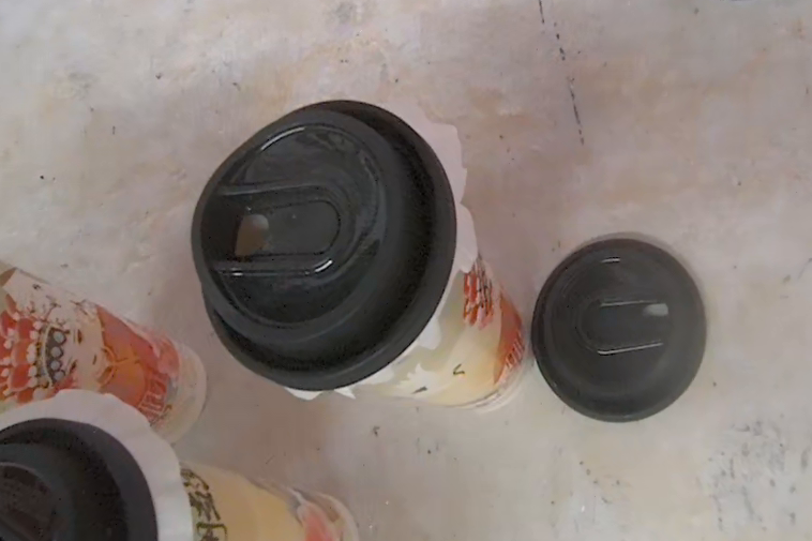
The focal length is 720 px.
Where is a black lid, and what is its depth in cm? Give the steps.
Position in the image: (621, 306)
Edge pixels: (619, 238), (619, 421)
Size in the image = 421 - 238 = 183 px
Physical size: about 8.9 cm
Depth = focal length * physical size / size in the image = 720 * 8.9 / 183 = 35.0 cm
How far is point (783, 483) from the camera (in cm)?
34.2
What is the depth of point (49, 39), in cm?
55.7
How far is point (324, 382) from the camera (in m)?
0.225
